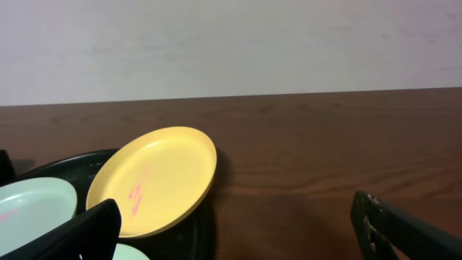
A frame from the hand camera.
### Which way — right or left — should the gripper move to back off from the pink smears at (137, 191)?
Right.

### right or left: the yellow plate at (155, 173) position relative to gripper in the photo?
Left.

